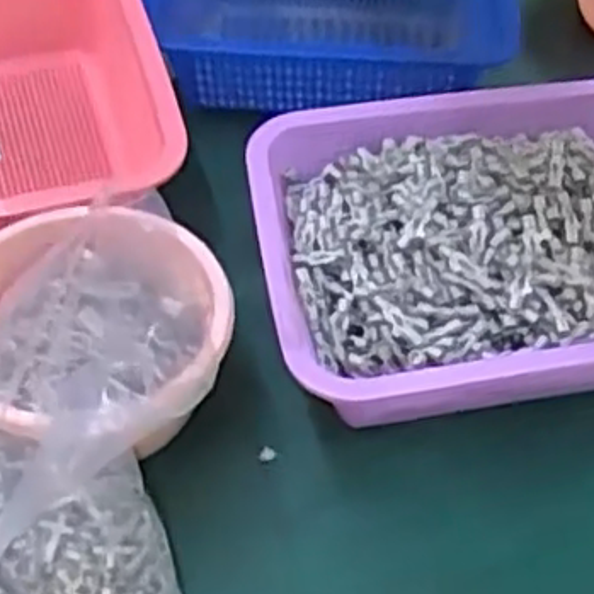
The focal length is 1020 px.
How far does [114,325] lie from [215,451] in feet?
0.297

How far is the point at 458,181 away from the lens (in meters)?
0.605

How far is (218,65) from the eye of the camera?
27.48 inches

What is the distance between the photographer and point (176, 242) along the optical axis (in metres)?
0.573

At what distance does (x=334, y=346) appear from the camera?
0.575m

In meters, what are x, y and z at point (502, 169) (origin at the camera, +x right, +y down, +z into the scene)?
(0.124, -0.077, 0.609)

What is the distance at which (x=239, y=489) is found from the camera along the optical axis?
0.566 meters

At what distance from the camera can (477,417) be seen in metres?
0.592

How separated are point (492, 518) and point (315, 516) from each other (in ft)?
0.319

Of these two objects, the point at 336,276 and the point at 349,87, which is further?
the point at 349,87

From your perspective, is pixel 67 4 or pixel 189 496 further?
pixel 67 4

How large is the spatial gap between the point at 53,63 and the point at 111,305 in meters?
0.270

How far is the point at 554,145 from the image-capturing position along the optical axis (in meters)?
0.624

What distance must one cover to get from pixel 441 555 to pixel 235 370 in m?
0.163

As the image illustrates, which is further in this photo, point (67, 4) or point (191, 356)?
point (67, 4)

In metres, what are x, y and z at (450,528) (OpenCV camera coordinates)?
(0.083, 0.126, 0.550)

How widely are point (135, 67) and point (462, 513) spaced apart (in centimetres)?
40.0

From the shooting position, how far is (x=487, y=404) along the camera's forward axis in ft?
1.948

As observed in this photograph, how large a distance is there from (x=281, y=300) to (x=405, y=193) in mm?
112

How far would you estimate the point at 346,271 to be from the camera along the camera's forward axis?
585 mm

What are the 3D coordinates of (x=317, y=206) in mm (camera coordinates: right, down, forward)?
(12, -54, 617)
